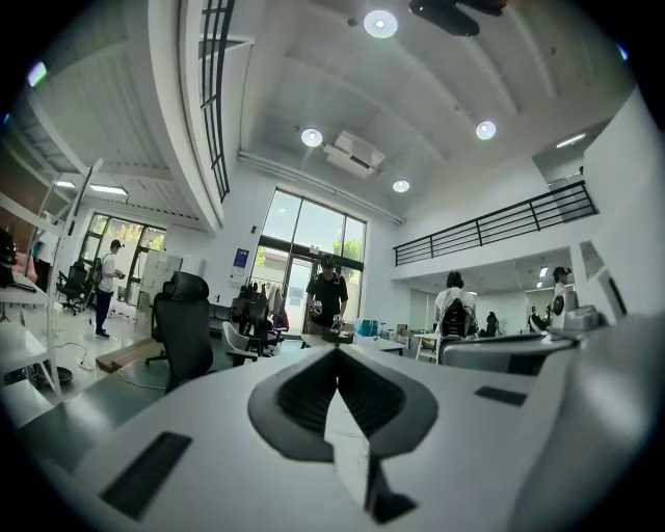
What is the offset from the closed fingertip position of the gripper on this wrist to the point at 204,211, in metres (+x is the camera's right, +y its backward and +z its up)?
(-2.247, -2.069, 1.010)

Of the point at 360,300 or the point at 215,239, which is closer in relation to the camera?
the point at 215,239

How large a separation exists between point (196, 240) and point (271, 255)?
6.217 ft

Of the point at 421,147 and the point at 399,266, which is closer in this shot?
the point at 421,147

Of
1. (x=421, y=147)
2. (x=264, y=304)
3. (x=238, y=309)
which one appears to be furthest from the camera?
(x=421, y=147)

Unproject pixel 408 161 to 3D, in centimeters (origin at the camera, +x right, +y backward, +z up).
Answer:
(242.5, -423.1, 340.1)

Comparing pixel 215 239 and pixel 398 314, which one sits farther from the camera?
pixel 398 314

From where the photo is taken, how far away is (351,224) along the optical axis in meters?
5.465

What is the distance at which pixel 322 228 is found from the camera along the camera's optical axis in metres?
4.896

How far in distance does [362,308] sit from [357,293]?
1.655ft

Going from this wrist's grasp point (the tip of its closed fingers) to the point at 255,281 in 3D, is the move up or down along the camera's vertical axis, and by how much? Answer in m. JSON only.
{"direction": "down", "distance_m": 0.310}

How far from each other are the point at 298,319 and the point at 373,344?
9.578 ft

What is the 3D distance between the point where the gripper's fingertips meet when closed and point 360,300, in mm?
5077

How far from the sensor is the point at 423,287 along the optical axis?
5982 millimetres

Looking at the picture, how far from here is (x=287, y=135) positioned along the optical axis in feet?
12.146

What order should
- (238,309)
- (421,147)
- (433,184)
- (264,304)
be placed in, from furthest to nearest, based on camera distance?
(433,184), (421,147), (238,309), (264,304)

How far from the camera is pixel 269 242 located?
3.999 metres

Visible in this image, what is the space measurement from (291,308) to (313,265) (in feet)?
4.467

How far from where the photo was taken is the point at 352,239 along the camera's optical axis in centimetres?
536.1

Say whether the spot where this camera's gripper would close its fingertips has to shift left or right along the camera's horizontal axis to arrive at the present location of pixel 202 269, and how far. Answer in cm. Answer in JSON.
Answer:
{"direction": "left", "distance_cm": 289.8}

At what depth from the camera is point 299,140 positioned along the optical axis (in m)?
3.877

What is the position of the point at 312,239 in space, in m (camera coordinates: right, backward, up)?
(-0.647, -4.646, 0.817)

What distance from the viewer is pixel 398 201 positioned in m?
5.933

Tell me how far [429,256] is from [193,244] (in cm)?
638.7

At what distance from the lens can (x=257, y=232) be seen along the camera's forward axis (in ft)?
12.175

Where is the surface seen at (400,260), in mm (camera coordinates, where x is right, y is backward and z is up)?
(2431, -5452, 230)

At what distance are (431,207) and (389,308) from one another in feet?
12.299
